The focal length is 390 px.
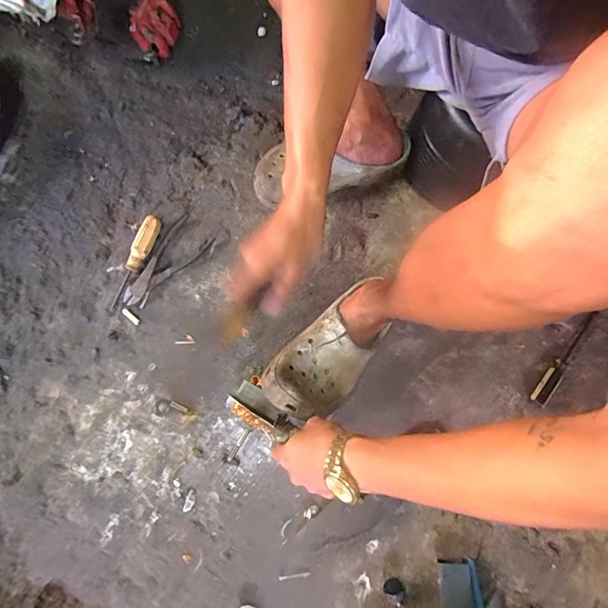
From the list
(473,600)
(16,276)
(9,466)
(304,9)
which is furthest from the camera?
(16,276)

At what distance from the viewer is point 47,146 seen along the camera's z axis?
72.8 centimetres

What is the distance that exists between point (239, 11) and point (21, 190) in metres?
0.53

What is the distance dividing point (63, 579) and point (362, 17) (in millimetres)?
721

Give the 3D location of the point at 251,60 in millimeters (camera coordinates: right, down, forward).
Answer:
(-100, -466, 757)

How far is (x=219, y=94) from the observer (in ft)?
2.48

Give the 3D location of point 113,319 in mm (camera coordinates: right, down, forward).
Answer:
(-298, 25, 611)

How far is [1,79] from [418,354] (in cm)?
87.3

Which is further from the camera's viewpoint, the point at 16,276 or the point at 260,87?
the point at 260,87

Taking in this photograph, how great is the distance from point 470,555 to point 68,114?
3.246 feet

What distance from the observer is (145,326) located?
0.61 meters

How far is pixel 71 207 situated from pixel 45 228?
0.183ft

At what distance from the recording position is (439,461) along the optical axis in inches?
12.08

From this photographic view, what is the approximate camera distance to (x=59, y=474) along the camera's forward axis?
53.4 centimetres

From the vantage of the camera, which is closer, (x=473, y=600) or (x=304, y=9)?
(x=304, y=9)

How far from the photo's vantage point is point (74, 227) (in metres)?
0.67

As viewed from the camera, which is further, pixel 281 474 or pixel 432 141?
pixel 432 141

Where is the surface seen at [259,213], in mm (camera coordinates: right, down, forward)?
(-76, -156, 677)

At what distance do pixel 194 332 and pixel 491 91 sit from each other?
19.80 inches

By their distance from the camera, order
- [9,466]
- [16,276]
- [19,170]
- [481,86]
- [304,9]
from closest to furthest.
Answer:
[304,9]
[481,86]
[9,466]
[16,276]
[19,170]

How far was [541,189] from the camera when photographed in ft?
0.51

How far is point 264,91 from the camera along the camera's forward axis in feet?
2.46

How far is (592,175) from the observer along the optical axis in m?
0.14
